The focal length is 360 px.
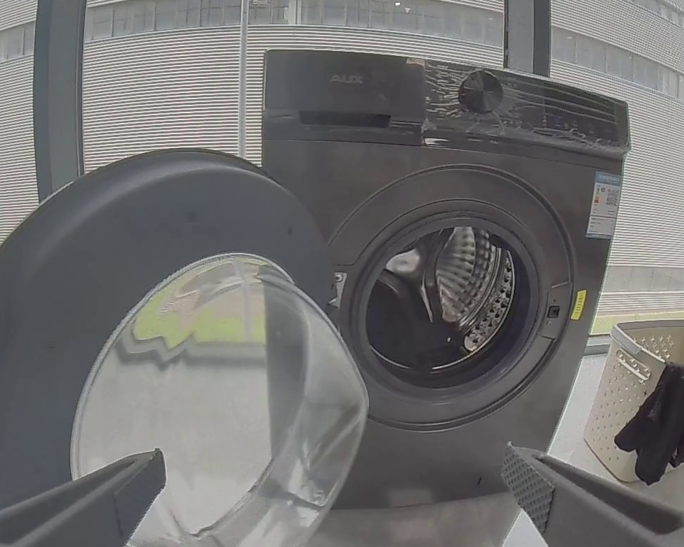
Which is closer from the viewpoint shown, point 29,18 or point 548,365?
point 548,365

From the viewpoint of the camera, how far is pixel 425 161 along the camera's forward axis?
0.485m

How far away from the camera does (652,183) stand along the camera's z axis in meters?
1.223

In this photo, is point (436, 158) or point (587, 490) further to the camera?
point (436, 158)

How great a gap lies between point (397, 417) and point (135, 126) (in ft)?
3.734

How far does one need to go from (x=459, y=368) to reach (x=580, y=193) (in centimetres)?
38.3

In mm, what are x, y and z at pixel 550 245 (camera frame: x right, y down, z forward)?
(346, -46, 553)

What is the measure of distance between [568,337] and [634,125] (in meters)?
1.122

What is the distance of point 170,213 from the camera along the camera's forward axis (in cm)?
23.7

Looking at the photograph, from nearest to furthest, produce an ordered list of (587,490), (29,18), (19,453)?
(587,490) < (19,453) < (29,18)

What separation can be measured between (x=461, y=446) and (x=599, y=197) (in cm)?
52.2

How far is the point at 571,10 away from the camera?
0.970 m

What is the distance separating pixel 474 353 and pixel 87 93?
137.2cm

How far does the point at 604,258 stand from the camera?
56.4 centimetres

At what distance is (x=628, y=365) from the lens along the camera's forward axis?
2.417ft

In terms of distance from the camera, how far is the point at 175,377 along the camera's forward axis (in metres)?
0.262

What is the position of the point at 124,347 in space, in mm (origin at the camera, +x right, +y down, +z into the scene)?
(-148, 51, 220)

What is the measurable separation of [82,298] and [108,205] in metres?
0.059

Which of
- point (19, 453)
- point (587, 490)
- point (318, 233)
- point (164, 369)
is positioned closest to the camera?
point (587, 490)

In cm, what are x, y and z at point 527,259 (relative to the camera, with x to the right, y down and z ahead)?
(30.3, -2.2, 55.6)

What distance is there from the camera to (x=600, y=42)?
1.010 m

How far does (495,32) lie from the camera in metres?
1.030

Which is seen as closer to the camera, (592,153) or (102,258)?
(102,258)
